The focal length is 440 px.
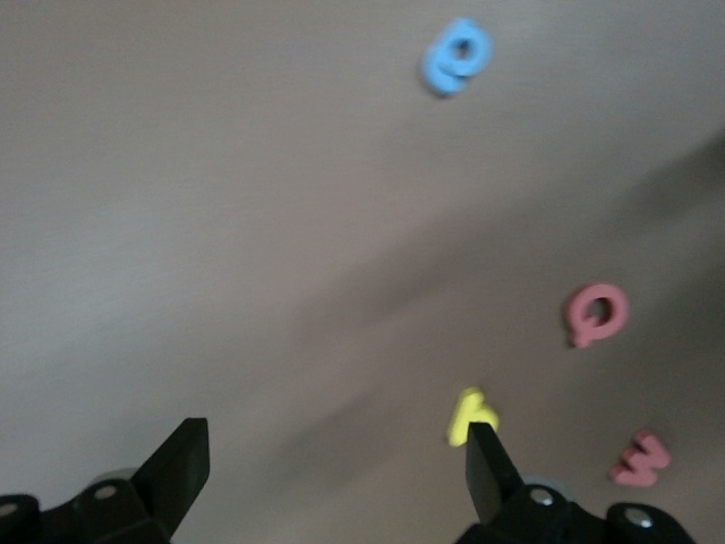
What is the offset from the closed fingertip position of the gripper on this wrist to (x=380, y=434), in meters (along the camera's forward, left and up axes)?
(0.097, -0.019, -0.032)

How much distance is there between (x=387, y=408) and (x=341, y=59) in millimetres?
193

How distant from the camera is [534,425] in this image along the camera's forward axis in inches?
10.50

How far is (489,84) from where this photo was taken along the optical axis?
22.8 centimetres

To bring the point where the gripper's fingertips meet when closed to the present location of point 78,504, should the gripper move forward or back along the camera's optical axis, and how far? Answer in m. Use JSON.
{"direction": "back", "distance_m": 0.061}

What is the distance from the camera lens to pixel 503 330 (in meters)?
0.254

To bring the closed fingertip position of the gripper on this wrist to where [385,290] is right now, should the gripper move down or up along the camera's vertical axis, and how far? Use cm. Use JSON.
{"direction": "up", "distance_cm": 5.5}

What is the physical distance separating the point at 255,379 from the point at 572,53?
0.246m

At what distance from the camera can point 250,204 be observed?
0.232 m

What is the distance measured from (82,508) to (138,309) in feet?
0.502

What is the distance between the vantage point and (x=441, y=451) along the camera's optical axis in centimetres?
26.6

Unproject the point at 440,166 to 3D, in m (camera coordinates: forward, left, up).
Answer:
(0.234, -0.040, 0.059)

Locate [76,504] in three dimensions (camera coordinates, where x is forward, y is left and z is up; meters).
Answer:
(0.104, 0.069, -0.054)

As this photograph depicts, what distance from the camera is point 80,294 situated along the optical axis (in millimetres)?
236

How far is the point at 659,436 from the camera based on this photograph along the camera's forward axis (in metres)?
0.274

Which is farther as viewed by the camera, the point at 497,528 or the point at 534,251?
the point at 534,251

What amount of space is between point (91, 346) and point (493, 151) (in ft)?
0.802

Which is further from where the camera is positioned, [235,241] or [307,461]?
[307,461]

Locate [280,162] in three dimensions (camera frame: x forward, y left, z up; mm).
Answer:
(229, 45, 60)

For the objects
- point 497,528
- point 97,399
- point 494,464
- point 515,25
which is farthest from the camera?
point 97,399

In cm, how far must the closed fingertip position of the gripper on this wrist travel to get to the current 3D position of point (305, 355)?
9.0

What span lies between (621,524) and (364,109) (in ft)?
0.659

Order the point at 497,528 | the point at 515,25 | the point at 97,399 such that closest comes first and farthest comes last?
the point at 497,528 < the point at 515,25 < the point at 97,399

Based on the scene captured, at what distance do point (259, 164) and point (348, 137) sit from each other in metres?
0.048

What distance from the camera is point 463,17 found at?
221mm

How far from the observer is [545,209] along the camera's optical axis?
0.242 m
